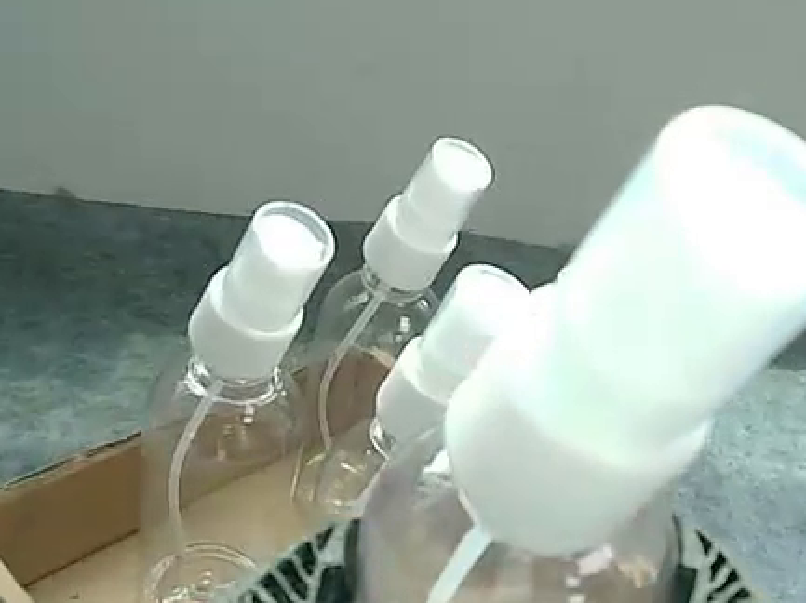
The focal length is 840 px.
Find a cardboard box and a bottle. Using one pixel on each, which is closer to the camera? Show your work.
Cardboard box: pixel (49, 555), depth ≈ 25.0 cm
Bottle: pixel (229, 415), depth ≈ 20.1 cm
Compare the depths: 20.1 < 25.0
Closer to the camera: bottle
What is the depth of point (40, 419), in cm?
30.5
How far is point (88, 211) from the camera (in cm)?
40.6
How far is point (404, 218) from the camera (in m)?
0.224
